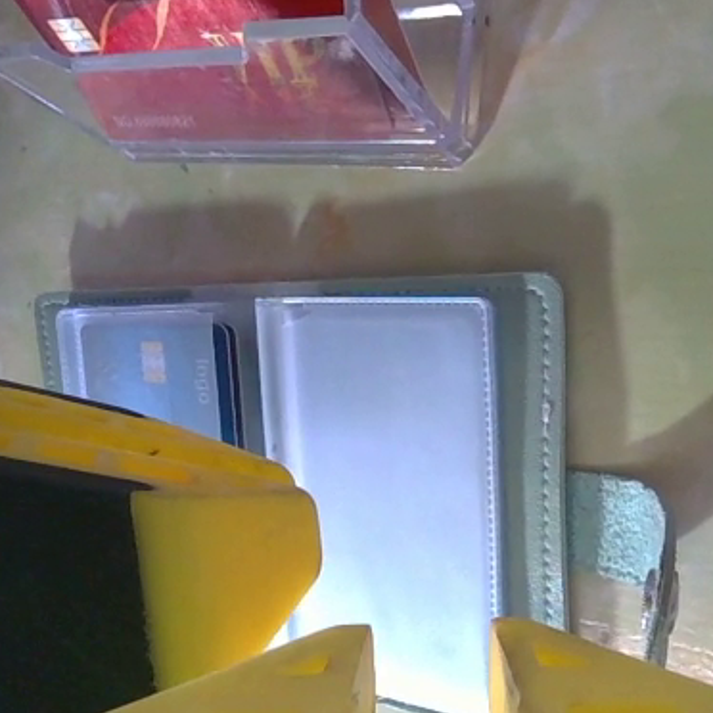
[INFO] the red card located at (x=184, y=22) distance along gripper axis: 98 millimetres
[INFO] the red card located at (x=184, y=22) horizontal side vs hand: left
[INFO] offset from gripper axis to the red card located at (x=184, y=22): left 49 millimetres, then up 72 millimetres
